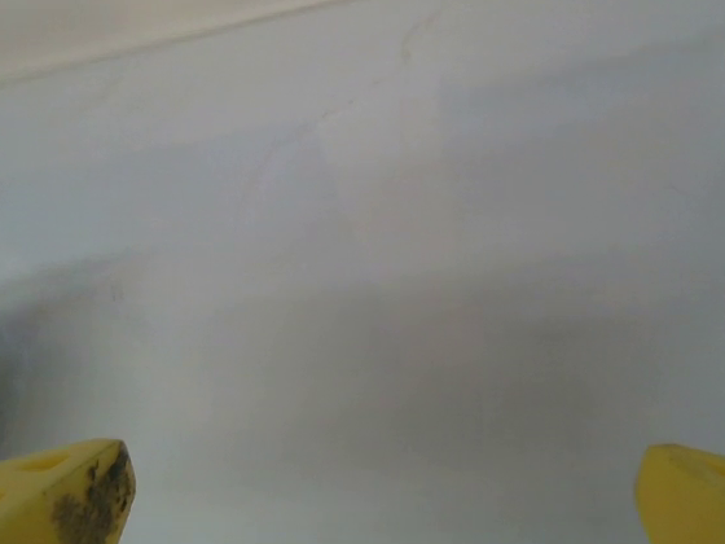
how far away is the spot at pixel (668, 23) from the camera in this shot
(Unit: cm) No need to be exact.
Approx. 28 centimetres
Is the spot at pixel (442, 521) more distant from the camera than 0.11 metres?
Yes
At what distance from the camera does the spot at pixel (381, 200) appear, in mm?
Approx. 255 millimetres
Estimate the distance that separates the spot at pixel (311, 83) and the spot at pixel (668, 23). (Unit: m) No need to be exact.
Approx. 0.21 metres
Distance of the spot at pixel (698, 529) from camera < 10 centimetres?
Yes
